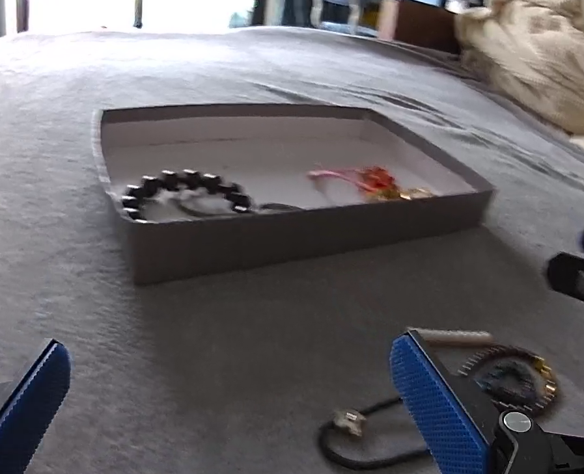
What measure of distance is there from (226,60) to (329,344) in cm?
65.9

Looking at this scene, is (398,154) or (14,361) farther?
(398,154)

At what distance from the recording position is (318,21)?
160.8 cm

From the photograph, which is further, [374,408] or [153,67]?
[153,67]

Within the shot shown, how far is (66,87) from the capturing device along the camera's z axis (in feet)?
1.491

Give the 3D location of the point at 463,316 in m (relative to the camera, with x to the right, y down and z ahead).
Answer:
(0.102, 0.046, 0.219)

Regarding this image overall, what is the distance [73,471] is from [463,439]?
4.59 inches

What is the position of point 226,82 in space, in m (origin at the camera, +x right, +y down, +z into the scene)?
(-0.094, -0.231, 0.563)

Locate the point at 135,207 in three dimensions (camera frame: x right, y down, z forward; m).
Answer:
(-0.095, -0.018, 0.230)

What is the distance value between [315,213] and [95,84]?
0.431 meters

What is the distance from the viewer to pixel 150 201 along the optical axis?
0.255m

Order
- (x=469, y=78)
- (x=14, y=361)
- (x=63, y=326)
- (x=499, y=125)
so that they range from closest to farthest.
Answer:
(x=14, y=361)
(x=63, y=326)
(x=499, y=125)
(x=469, y=78)

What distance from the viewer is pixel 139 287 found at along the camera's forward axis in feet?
0.618

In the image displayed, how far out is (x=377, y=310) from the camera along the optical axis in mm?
210

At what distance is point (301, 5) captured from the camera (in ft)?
7.074

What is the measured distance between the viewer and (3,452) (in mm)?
56

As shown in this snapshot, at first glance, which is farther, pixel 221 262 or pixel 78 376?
pixel 221 262

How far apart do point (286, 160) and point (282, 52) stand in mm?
614

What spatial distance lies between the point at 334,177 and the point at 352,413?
0.232 metres

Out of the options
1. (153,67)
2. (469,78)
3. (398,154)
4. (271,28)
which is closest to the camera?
(398,154)

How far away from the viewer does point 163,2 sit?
2263 millimetres

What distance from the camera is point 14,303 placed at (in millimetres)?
156

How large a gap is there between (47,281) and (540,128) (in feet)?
3.556
